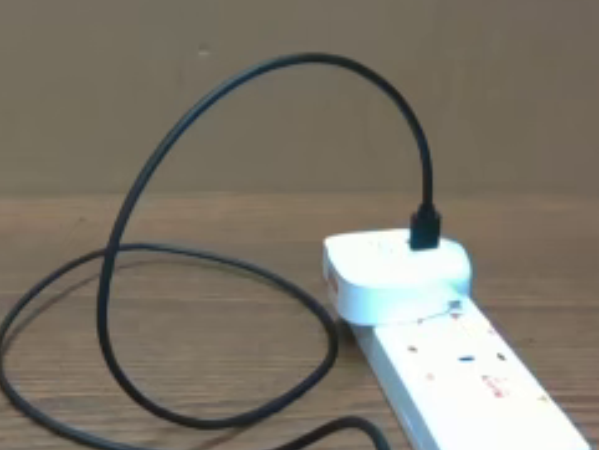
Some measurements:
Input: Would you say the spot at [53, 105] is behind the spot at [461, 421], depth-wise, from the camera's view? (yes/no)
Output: yes
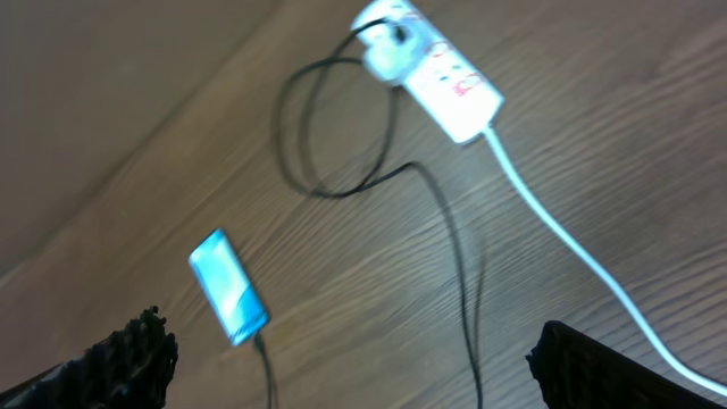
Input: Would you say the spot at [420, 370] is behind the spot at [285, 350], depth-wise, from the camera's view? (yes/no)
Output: no
